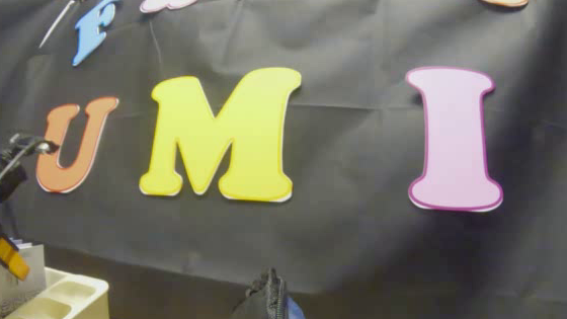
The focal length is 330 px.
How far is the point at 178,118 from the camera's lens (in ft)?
2.398

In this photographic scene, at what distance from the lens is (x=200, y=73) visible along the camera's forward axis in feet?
2.459

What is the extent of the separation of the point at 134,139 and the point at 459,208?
0.713m

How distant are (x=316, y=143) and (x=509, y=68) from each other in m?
0.430

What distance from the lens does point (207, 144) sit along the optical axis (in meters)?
0.693

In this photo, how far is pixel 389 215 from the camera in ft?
1.792

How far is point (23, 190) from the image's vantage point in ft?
2.721

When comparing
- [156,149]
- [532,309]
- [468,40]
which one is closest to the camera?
[532,309]

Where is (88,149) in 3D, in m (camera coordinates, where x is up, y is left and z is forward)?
(0.070, 0.516, 0.792)

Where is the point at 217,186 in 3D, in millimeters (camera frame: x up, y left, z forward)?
(-57, 132, 661)

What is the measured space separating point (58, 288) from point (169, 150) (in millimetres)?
401

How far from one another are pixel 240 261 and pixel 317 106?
36.8 cm

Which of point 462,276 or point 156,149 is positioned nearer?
point 462,276

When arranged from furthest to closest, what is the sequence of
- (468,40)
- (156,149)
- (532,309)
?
(156,149)
(468,40)
(532,309)

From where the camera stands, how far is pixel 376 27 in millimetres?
664

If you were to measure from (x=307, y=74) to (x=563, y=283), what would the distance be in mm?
680

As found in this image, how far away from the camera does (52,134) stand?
851 millimetres

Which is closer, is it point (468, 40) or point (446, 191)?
point (446, 191)

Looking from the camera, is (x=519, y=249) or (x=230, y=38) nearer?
(x=519, y=249)

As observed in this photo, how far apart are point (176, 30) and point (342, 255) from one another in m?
0.763

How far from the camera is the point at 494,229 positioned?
48.7 centimetres

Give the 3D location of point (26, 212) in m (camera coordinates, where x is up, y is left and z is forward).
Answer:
(-0.104, 0.804, 0.806)

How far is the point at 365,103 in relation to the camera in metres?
0.617
